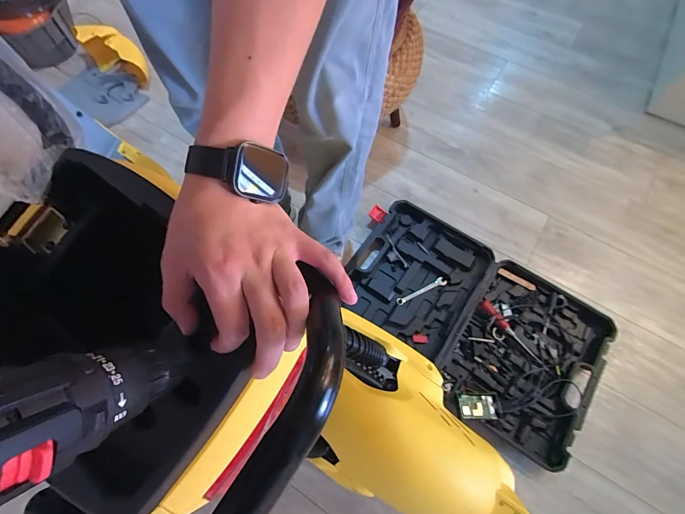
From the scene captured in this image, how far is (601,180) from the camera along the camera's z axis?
114.0cm

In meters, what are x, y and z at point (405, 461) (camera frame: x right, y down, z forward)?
(0.085, 0.275, 0.462)

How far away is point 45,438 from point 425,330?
840mm

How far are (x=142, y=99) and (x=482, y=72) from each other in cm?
127.3

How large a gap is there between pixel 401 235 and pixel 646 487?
2.668 feet

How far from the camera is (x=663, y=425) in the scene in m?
0.823

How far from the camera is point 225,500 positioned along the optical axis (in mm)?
180

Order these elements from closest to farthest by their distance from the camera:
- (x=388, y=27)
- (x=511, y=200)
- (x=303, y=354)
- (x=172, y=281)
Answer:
(x=172, y=281), (x=303, y=354), (x=388, y=27), (x=511, y=200)

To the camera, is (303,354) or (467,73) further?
(467,73)

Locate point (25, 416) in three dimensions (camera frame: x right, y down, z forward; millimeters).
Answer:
(-134, 67, 145)

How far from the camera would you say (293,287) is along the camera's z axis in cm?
22.3

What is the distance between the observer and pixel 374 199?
3.500ft

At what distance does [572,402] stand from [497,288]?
31.6 centimetres

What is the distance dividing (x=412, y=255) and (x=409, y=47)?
54.6 centimetres

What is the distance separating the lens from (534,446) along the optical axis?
0.791 meters

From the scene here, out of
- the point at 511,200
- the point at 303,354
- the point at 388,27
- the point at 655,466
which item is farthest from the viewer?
the point at 511,200

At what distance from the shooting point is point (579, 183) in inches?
43.99

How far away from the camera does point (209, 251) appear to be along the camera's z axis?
0.223 meters

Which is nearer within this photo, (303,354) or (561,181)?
(303,354)

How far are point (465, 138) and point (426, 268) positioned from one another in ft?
1.780

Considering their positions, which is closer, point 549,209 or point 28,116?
point 28,116

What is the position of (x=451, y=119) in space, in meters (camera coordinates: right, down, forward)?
(0.400, -0.505, 1.253)

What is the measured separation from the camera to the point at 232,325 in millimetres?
227
